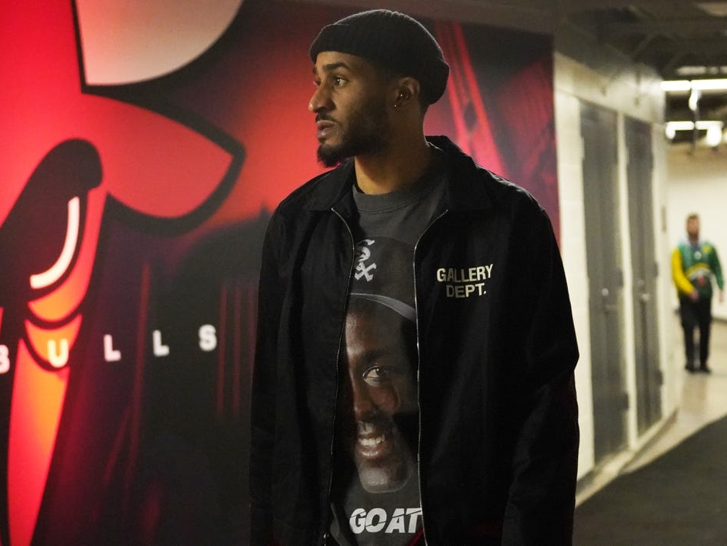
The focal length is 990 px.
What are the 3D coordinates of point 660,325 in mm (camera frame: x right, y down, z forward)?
(2335, 410, 7731)

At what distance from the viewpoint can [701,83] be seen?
8.54 m

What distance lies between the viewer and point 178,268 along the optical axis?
3.43 m

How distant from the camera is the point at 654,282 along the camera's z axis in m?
7.61

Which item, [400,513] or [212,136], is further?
[212,136]

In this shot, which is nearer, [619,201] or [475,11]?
[475,11]

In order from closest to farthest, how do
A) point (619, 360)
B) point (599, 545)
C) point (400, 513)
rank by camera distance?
point (400, 513), point (599, 545), point (619, 360)

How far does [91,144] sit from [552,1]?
2962mm

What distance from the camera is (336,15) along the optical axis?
152 inches

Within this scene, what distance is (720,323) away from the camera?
16769 millimetres

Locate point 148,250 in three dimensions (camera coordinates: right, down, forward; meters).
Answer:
(-0.73, -0.08, 3.35)

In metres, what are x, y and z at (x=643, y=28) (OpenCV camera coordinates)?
(1.77, -1.55, 6.23)

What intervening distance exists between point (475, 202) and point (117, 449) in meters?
2.04

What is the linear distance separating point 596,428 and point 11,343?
3.94 meters

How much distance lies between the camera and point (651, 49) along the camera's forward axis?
7.22m

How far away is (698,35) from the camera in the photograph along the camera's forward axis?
719cm

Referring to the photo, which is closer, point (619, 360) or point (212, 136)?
point (212, 136)

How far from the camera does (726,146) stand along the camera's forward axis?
15343mm

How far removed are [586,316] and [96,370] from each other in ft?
11.1

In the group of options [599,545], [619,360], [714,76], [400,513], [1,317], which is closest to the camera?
[400,513]

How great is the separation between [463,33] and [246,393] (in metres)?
2.01

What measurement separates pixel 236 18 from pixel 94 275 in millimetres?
1062

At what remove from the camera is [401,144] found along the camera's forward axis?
1690mm
